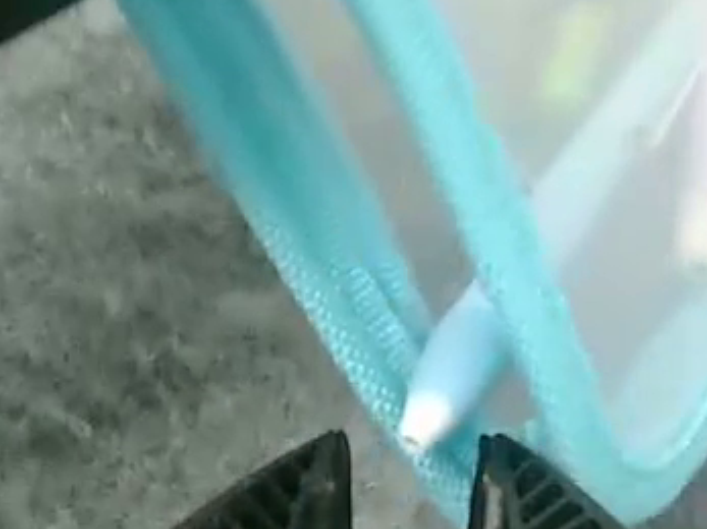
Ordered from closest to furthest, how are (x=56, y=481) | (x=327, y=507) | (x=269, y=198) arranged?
1. (x=327, y=507)
2. (x=269, y=198)
3. (x=56, y=481)

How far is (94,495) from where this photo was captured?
0.644 feet

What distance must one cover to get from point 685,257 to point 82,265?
0.471 feet

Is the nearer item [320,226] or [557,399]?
[557,399]

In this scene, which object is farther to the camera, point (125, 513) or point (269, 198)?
point (125, 513)

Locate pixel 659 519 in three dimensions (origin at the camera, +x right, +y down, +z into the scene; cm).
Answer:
(7.3, 6.1, 21.2)

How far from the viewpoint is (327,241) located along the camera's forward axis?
16.0 centimetres

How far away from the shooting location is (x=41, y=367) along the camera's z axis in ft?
0.66

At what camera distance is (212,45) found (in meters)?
0.15

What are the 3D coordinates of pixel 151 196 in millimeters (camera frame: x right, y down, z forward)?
(-45, -15, 211)

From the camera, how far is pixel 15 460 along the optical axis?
196 millimetres

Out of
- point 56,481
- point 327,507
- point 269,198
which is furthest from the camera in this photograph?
point 56,481

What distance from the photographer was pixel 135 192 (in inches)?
8.32

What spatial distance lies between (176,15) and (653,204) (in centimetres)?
13.2

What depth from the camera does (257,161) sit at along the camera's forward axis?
0.16 metres

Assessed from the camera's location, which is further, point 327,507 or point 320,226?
point 320,226

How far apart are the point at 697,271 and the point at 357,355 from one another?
0.12 m

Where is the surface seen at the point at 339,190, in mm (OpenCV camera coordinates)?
(-2, -13, 163)

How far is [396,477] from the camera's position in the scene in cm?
20.5

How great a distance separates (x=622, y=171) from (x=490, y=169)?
0.12 meters

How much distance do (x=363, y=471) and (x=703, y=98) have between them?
0.13 meters

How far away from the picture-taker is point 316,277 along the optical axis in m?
0.16

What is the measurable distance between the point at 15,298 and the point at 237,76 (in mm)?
82
